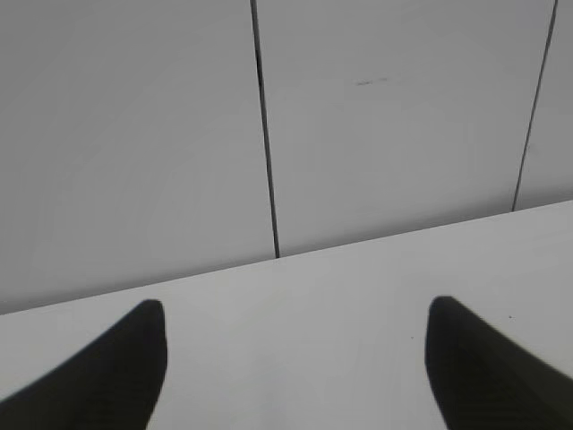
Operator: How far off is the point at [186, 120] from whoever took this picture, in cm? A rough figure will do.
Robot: Approx. 51 cm.
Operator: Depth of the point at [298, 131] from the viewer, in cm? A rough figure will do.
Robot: Approx. 54 cm.
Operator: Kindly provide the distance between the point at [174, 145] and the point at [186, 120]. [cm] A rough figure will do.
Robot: Approx. 3 cm.
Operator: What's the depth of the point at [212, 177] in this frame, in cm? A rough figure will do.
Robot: Approx. 55 cm.
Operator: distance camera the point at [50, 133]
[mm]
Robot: Approx. 488 mm.
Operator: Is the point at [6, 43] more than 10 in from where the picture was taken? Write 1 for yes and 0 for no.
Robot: 1
